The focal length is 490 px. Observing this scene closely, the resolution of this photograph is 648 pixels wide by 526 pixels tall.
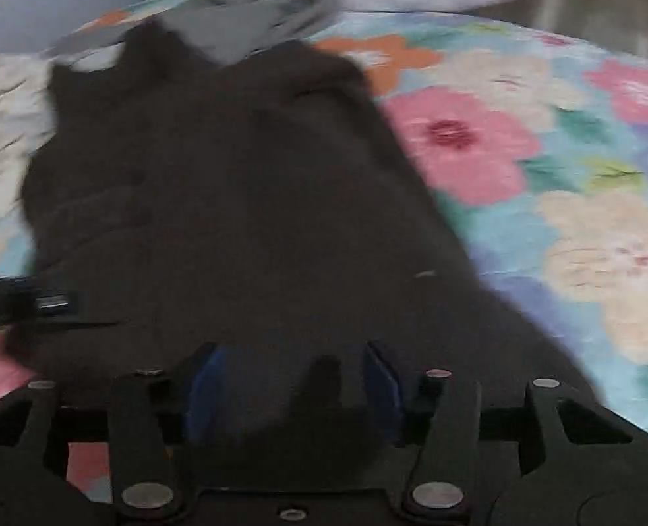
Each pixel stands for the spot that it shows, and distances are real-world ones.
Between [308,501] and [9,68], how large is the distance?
26.88 inches

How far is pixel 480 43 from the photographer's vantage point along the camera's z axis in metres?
0.542

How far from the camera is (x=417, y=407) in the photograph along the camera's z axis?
93mm

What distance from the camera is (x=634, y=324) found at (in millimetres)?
259

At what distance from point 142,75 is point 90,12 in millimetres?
855

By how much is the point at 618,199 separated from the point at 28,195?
1.600ft

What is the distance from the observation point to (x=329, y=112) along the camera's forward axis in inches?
15.83

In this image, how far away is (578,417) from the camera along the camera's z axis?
0.261 feet

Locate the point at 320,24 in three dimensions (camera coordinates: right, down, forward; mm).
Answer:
(-1, -317, 603)

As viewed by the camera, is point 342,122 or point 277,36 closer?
point 342,122

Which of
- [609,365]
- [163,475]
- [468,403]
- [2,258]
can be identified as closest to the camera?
[163,475]

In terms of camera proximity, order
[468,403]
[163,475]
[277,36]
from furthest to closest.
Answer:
[277,36] > [468,403] > [163,475]

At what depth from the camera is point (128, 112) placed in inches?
16.70

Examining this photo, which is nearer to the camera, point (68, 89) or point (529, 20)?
point (68, 89)

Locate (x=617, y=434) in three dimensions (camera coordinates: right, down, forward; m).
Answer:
(0.052, 0.030, 0.071)

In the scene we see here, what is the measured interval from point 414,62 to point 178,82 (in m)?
0.259

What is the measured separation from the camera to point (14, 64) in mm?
529

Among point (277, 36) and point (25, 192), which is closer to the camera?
point (25, 192)

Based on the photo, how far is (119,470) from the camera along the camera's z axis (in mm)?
61

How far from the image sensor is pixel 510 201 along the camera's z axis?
34.2 cm

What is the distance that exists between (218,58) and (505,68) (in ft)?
1.079

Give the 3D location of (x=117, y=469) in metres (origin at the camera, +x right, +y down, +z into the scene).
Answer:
(-0.029, 0.030, 0.061)

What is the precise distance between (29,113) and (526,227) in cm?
49.3
